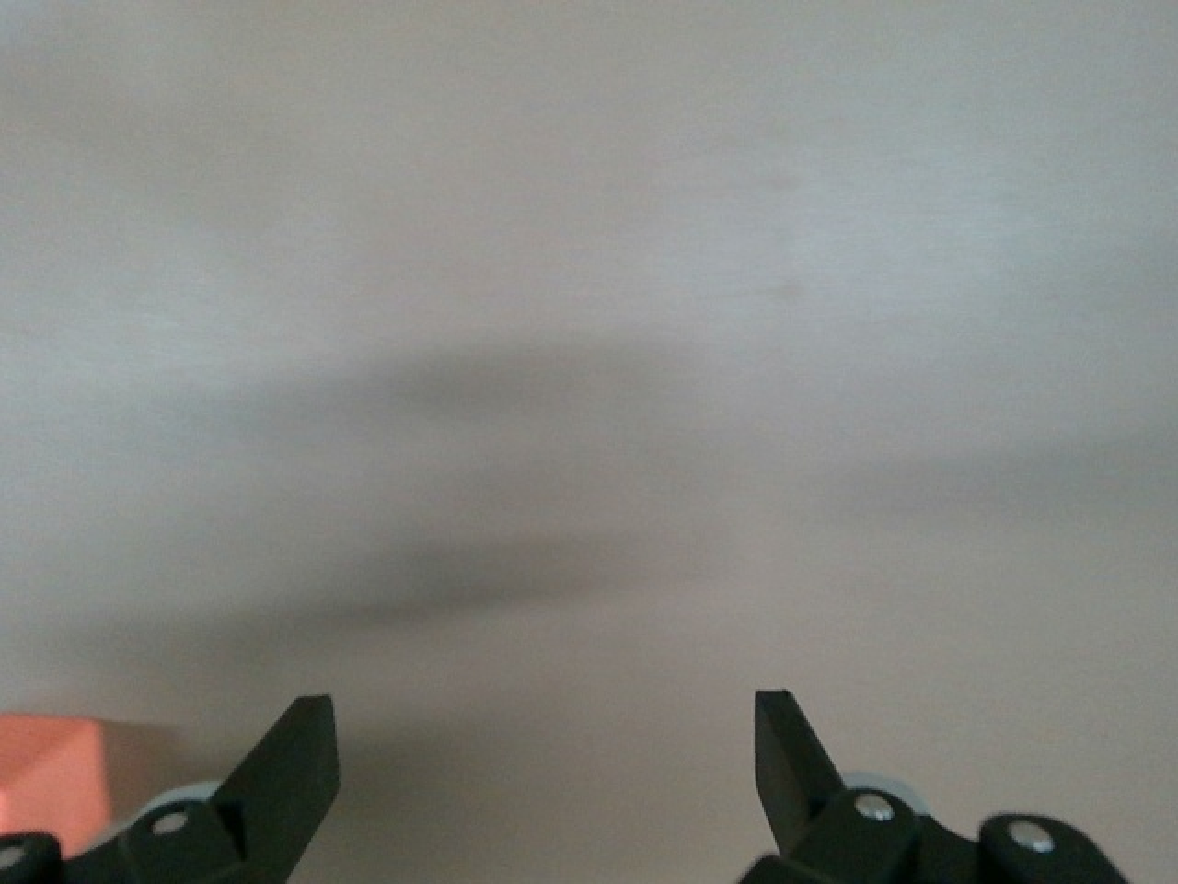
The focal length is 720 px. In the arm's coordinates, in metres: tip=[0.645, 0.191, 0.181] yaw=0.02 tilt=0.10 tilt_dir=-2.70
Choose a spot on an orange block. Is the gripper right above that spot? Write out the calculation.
Orange block: pixel (56, 790)
Where the gripper would land: (603, 507)
Gap right in the image ≈ -0.289 m
Gap up in the image ≈ -0.150 m
Image right, in the arm's axes = (cos(yaw), sin(yaw)) = (cos(0.02), sin(0.02)) = (1.000, 0.020)
Image up, in the arm's axes = (-sin(yaw), cos(yaw)) = (-0.020, 1.000)
Move = gap right × image right + gap up × image up = -0.289 × (1.000, 0.020) + (-0.150) × (-0.020, 1.000) = (-0.286, -0.156) m
Target = tip + move = (0.645, 0.191) + (-0.286, -0.156) = (0.359, 0.035) m
Distance to move = √((-0.286)² + (-0.156)²) = 0.326 m
Lined up (within 0.02 m)? 0.326 ≥ 0.02, so no
